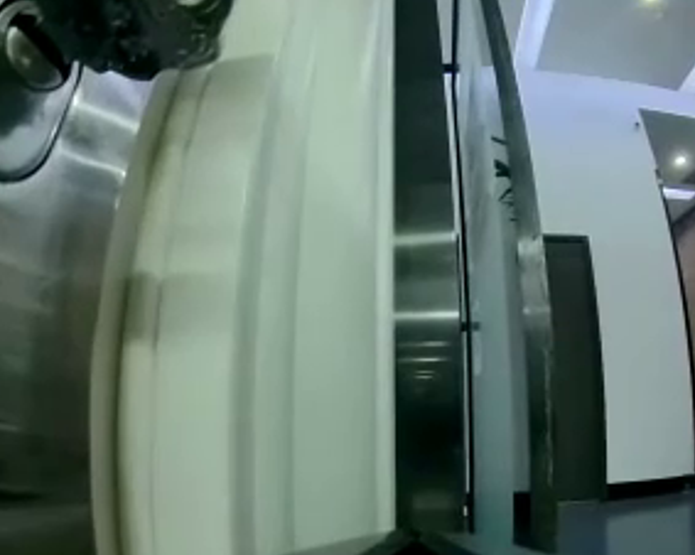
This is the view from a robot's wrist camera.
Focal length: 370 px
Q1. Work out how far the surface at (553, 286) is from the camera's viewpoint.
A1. Approximately 120.3 inches.

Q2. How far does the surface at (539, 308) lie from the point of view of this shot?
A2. It's roughly 15.8 inches from the lens.

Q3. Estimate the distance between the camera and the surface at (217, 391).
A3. Estimated at 3.5 inches.

